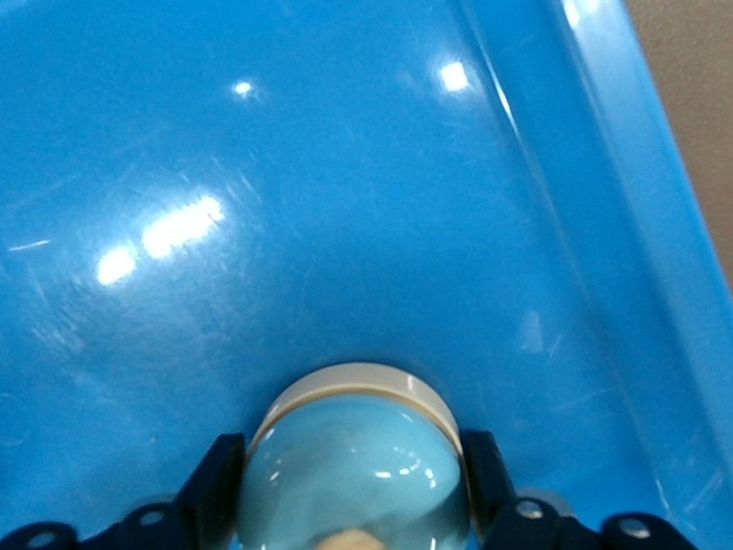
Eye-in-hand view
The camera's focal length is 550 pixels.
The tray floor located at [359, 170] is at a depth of 14.5 centimetres.
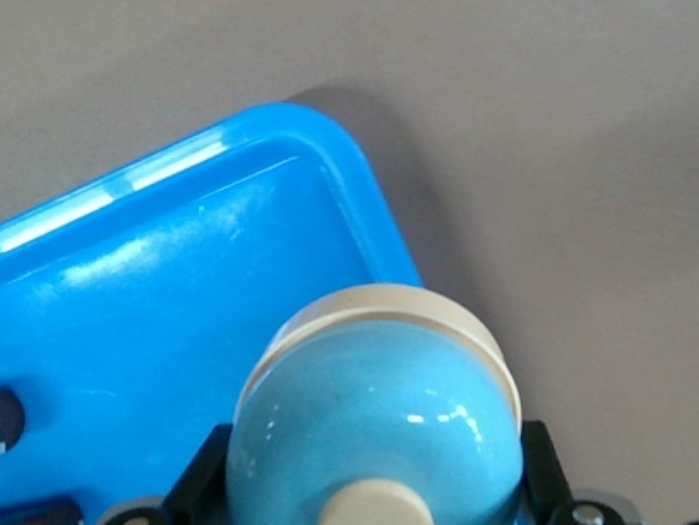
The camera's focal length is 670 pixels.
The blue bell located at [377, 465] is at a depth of 11.8 centimetres.
